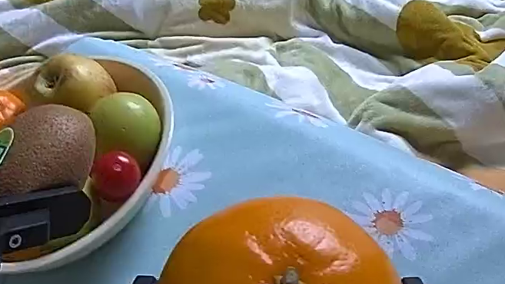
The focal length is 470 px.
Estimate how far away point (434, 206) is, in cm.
28.8
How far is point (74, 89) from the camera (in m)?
0.303
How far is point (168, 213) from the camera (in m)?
0.303
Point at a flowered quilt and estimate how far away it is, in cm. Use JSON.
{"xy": [476, 44], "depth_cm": 62.4}
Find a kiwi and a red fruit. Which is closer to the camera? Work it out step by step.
Kiwi: at (53, 138), depth ≈ 16.1 cm
Red fruit: at (113, 173), depth ≈ 26.1 cm
Compare the depths: 16.1 < 26.1
Answer: kiwi
